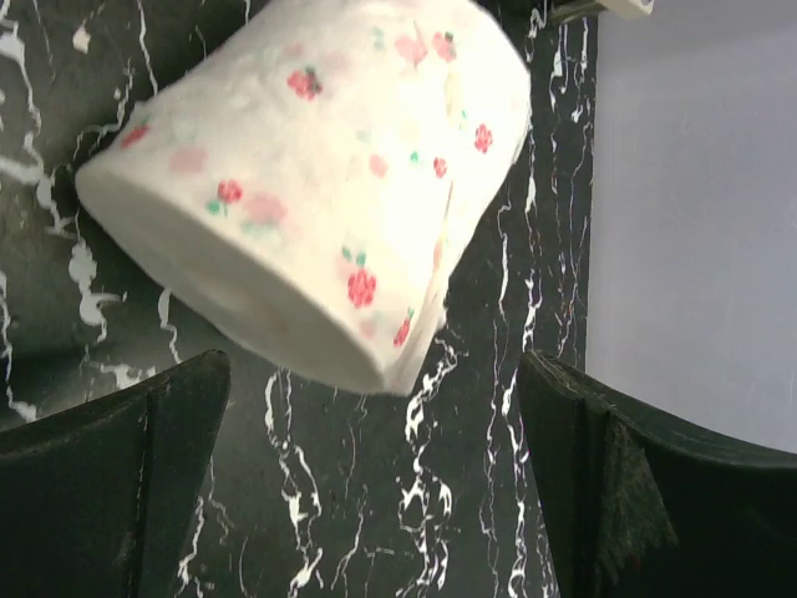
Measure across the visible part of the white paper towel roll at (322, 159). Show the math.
Physical span ≈ 10.0 cm
Opposite edges: (167, 89), (473, 228)
Apparent span = √((473 - 167)² + (228 - 89)²) = 336 px
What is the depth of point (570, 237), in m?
0.432
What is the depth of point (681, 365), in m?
0.461
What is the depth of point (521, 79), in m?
0.166
